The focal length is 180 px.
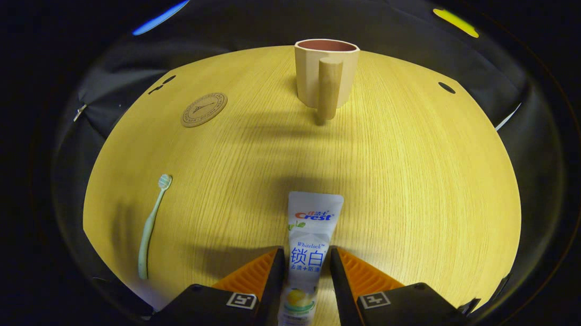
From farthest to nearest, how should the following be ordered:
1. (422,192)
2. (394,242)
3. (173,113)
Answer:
(173,113)
(422,192)
(394,242)

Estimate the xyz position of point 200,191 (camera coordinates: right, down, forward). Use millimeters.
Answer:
(-106, 36, 178)

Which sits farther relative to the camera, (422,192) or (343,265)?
(422,192)

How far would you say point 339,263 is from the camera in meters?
0.10

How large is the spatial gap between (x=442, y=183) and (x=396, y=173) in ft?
0.24

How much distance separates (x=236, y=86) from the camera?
285 mm

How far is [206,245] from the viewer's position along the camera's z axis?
14.5 cm

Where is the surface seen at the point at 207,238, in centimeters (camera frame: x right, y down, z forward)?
(-9.0, 8.7, 14.9)

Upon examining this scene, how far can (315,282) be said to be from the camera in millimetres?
98

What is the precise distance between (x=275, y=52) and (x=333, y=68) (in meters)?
0.36

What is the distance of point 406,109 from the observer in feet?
0.72

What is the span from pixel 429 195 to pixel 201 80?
1.651ft

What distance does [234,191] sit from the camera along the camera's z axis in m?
0.17

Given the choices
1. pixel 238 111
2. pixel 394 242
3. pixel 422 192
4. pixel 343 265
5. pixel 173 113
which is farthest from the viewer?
pixel 173 113

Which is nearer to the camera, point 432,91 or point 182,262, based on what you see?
point 182,262

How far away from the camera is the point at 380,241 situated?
13.0 centimetres

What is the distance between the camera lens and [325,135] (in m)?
0.20

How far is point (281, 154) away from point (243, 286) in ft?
0.50

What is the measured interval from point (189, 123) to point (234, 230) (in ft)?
0.69

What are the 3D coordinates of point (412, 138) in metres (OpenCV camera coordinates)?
(0.163, -0.042, 0.187)

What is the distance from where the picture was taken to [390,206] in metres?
0.15

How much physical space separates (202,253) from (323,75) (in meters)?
0.23
